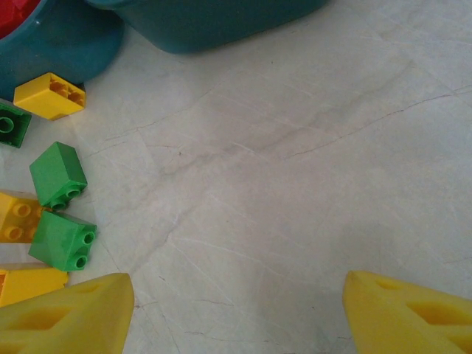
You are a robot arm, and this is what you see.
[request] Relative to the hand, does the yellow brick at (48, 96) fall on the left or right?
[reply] left
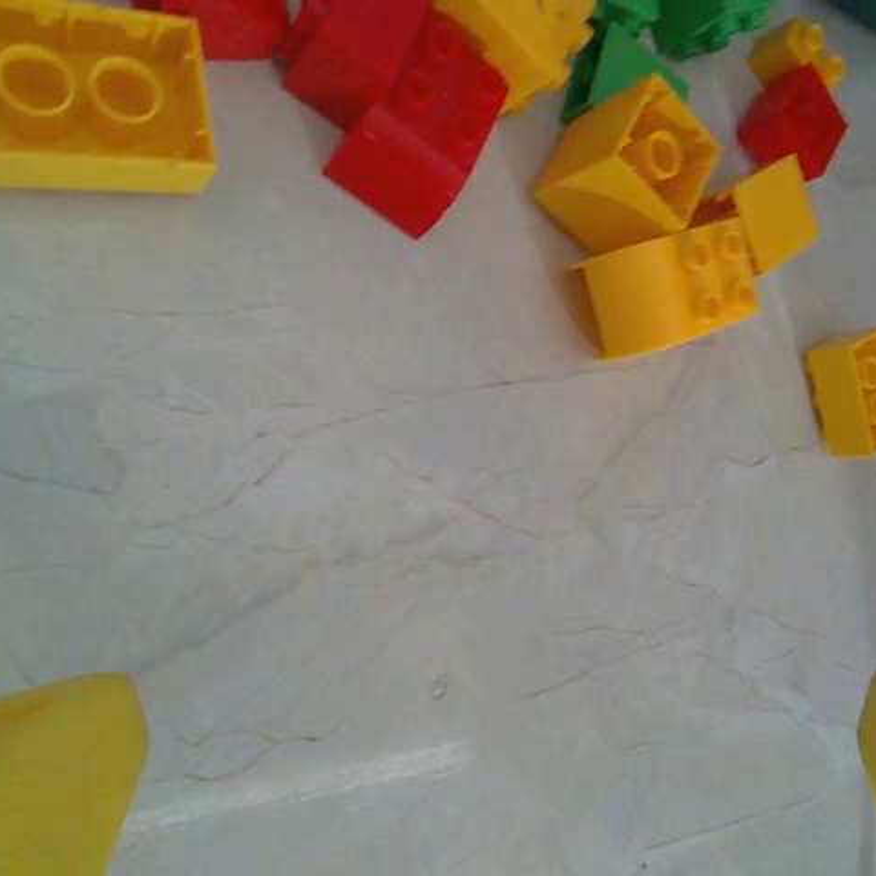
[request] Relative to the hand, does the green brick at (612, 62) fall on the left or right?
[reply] right
